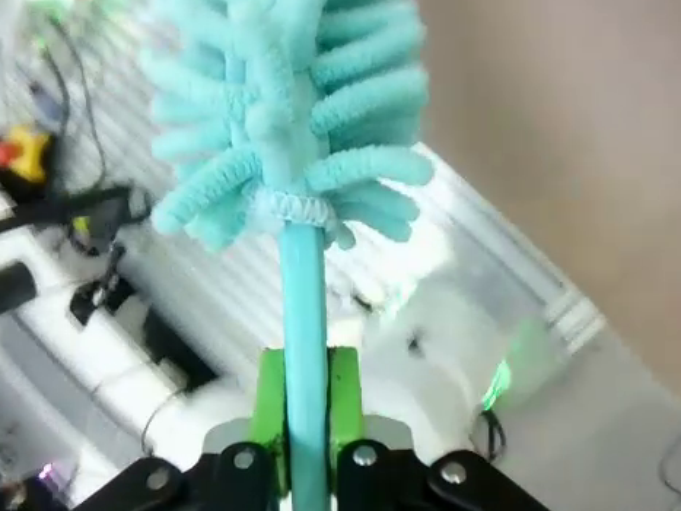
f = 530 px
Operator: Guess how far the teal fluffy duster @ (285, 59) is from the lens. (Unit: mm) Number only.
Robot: 100
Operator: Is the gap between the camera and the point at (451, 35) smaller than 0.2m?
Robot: No.
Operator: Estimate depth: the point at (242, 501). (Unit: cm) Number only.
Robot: 8.7
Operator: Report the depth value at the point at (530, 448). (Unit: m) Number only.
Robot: 1.397
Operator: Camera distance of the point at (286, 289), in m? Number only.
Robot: 0.115
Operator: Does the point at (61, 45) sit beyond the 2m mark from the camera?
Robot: No.
